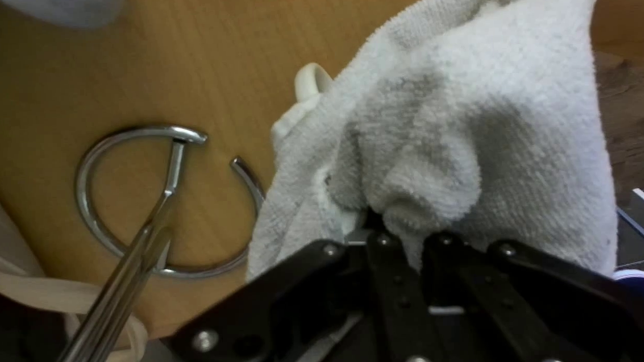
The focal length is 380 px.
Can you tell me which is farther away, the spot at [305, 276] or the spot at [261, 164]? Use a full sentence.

Of the spot at [305, 276] and the spot at [261, 164], the one farther from the camera is the spot at [261, 164].

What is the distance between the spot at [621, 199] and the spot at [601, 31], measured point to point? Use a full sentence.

The 3D distance between the spot at [621, 199] and the spot at [601, 31] comes to 129.9 centimeters.

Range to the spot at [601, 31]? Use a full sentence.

The spot at [601, 31] lies at roughly 21.0 centimeters from the camera.

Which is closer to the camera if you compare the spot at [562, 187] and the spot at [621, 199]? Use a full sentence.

In the comparison between the spot at [562, 187] and the spot at [621, 199], the closer to the camera is the spot at [562, 187].

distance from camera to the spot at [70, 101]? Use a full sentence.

From where the picture was taken, the spot at [70, 101] is about 23.2 centimeters away.

